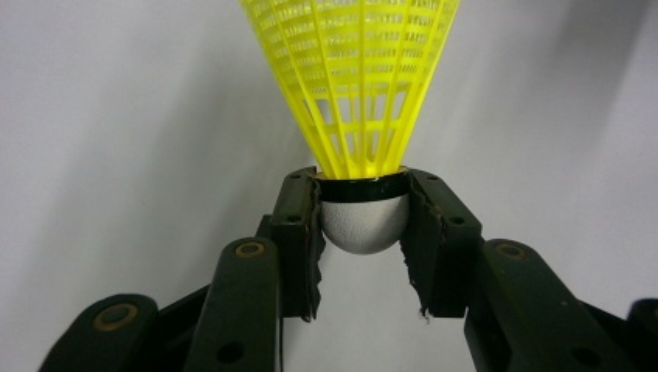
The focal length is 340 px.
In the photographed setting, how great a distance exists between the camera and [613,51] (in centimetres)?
17.2

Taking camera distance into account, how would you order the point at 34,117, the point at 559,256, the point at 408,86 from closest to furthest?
the point at 408,86
the point at 34,117
the point at 559,256

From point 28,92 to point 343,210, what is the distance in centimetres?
15.6

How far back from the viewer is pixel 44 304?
142mm

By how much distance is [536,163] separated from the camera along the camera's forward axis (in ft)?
0.55

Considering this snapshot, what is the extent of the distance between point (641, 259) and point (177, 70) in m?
0.24

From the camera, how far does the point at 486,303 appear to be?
6.1 cm

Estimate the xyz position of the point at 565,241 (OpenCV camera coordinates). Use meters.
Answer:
(0.117, 0.027, 0.166)

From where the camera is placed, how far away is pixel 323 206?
84 millimetres

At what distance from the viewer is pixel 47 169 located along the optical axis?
144mm

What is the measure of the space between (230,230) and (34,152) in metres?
0.09

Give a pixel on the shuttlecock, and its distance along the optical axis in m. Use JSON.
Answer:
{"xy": [357, 86], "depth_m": 0.069}

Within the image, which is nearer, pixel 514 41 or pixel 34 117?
pixel 34 117

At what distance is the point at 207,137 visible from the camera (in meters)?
0.15

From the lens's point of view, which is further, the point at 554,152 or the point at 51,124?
the point at 554,152

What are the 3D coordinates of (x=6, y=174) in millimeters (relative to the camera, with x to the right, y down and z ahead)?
(-137, -5, 143)

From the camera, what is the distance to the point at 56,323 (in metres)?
0.14

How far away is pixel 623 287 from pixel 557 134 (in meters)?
0.08
